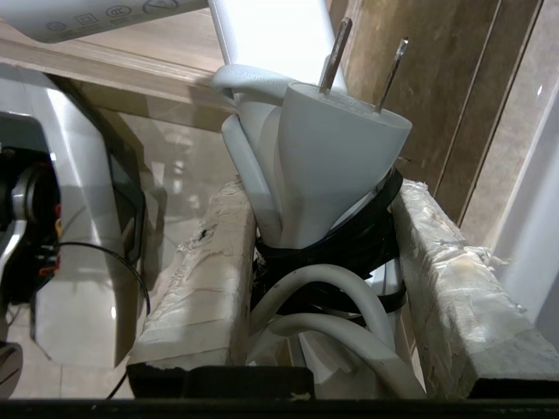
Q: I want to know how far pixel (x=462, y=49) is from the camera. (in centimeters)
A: 41.1 cm
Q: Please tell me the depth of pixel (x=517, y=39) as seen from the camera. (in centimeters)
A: 32.3 cm
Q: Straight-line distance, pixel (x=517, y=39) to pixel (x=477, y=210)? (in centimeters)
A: 15.9 cm
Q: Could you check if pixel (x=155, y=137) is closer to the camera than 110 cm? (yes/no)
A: yes
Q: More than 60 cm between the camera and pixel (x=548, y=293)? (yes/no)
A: no
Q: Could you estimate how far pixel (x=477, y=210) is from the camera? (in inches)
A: 13.8 in
